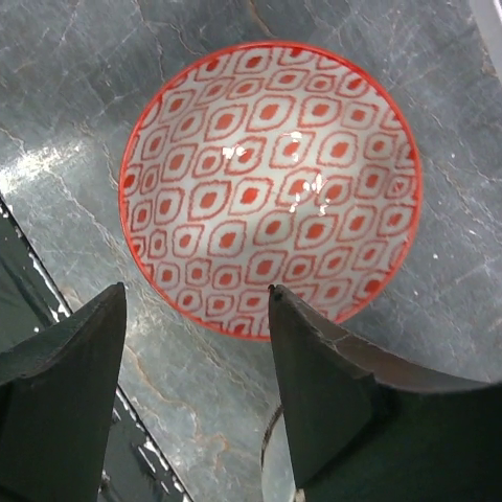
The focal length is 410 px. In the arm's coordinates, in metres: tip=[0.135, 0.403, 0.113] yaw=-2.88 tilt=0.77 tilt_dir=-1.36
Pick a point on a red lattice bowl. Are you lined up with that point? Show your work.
Red lattice bowl: pixel (270, 172)
Going straight down, the gripper lands at: (193, 281)
Error right in the picture ≈ 0.039 m
Error up in the picture ≈ 0.050 m
Picture right, in the arm's axes = (cos(yaw), sin(yaw)) = (cos(-2.88), sin(-2.88)) = (-0.966, -0.259)
Picture up, in the arm's axes = (-sin(yaw), cos(yaw)) = (0.259, -0.966)
Move = error right × picture right + error up × picture up = 0.039 × (-0.966, -0.259) + 0.050 × (0.259, -0.966) = (-0.025, -0.058) m
Goal = tip + move = (0.135, 0.403) + (-0.025, -0.058) = (0.110, 0.345) m
Length of the move = √((-0.025)² + (-0.058)²) = 0.063 m
Lined up (within 0.02 m)? 0.063 ≥ 0.02, so no
